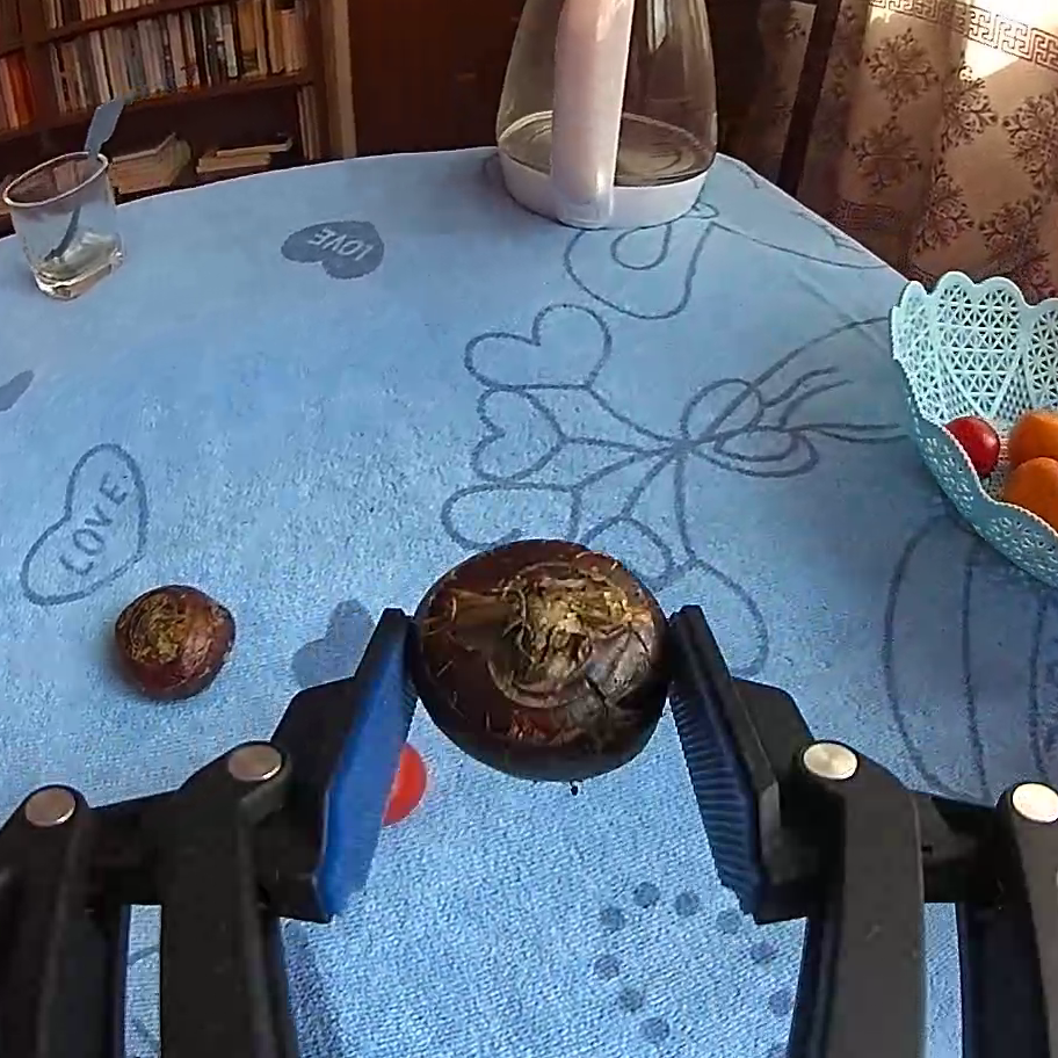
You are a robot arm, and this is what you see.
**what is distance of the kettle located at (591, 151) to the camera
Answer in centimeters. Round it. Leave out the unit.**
37

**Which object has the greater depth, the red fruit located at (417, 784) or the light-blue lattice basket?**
light-blue lattice basket

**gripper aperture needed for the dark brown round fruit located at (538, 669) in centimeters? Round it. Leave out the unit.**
4

